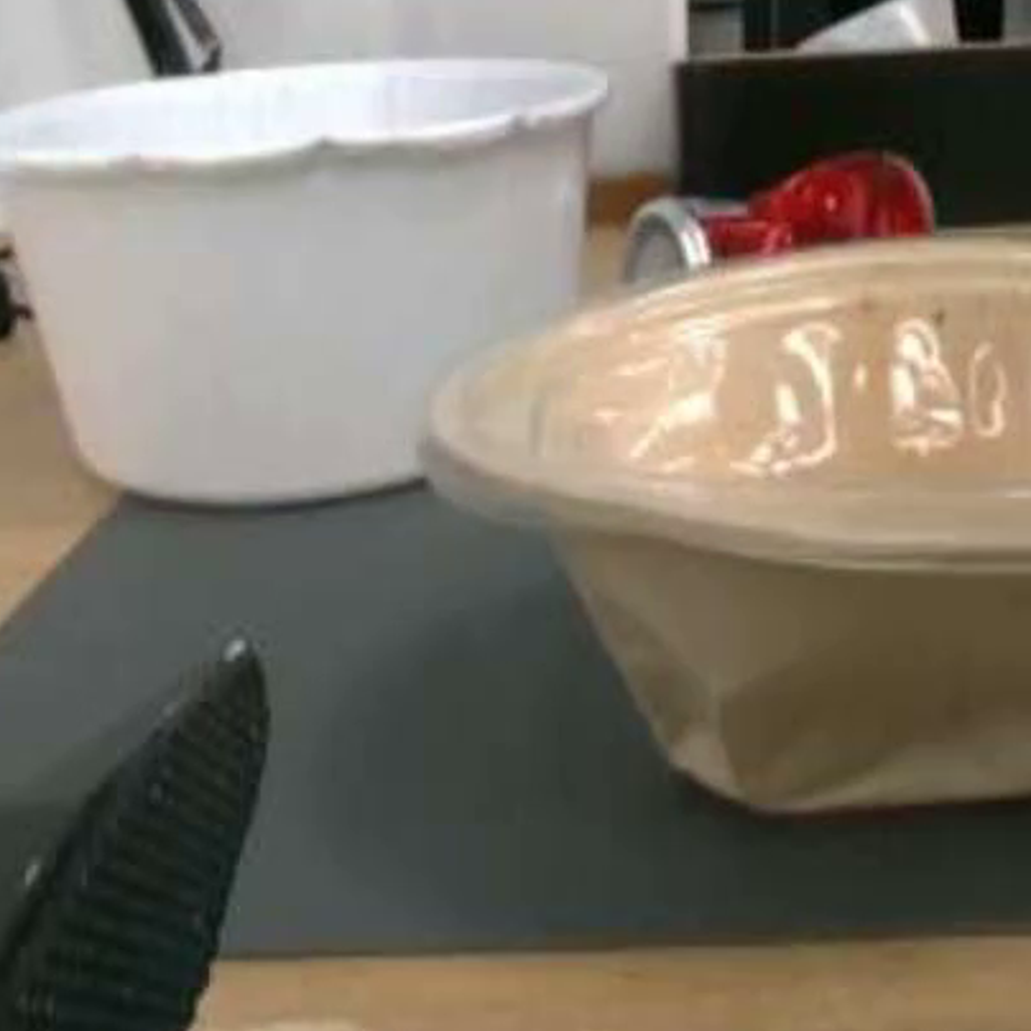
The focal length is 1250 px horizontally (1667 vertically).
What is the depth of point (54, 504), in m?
0.427
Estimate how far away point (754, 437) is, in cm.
30.6
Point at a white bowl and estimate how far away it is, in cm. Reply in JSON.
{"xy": [264, 253], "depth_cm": 37.4}
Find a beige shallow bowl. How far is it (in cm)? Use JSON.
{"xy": [937, 514], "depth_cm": 19.5}
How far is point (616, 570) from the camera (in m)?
0.224
